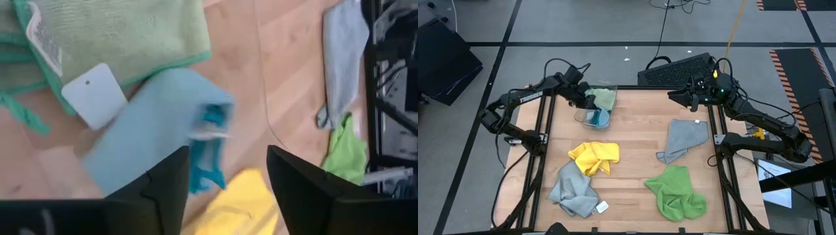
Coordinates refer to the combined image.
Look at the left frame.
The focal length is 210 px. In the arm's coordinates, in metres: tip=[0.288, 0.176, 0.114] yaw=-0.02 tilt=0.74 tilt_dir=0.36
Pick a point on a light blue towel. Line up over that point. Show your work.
Light blue towel: pixel (150, 131)
Going straight down, the gripper lands at: (173, 140)
Offset right in the image ≈ -0.012 m
Offset up in the image ≈ 0.007 m
Image right, in the arm's axes = (cos(yaw), sin(yaw)) = (cos(-0.02), sin(-0.02)) = (1.000, -0.020)
Image up, in the arm's axes = (-sin(yaw), cos(yaw)) = (0.020, 1.000)
Move = offset right × image right + offset up × image up = -0.012 × (1.000, -0.020) + 0.007 × (0.020, 1.000) = (-0.012, 0.007) m
New position = tip + move = (0.288, 0.176) + (-0.012, 0.007) = (0.276, 0.183) m
Length of the move = √((-0.012)² + 0.007²) = 0.014 m
Already lined up (within 0.02 m)? 0.014 < 0.02, so yes
